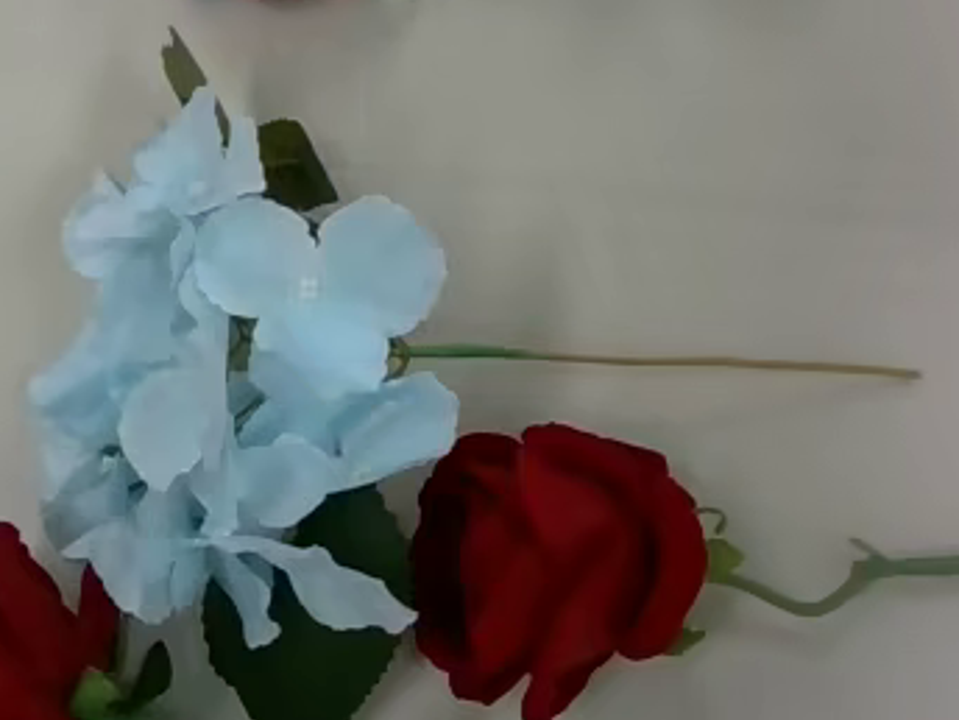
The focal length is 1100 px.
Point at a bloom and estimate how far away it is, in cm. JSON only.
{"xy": [556, 559], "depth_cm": 29.1}
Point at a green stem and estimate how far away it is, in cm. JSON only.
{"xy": [871, 567], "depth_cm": 34.3}
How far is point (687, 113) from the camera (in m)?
0.404
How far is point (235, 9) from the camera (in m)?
0.430
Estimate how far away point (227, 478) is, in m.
0.262
